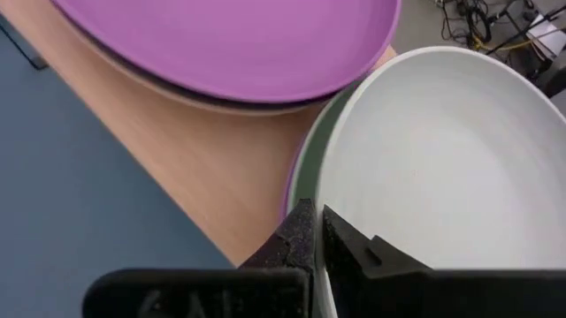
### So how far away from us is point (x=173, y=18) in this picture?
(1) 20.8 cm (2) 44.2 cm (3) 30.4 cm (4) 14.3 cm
(4) 14.3 cm

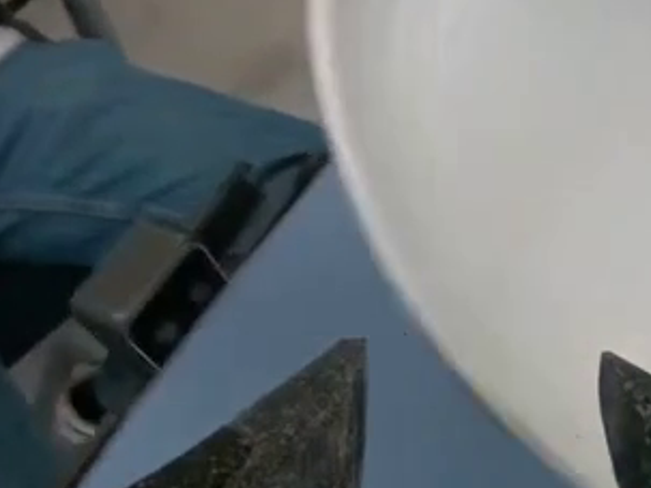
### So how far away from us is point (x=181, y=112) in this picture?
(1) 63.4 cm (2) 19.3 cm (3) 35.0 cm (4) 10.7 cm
(1) 63.4 cm

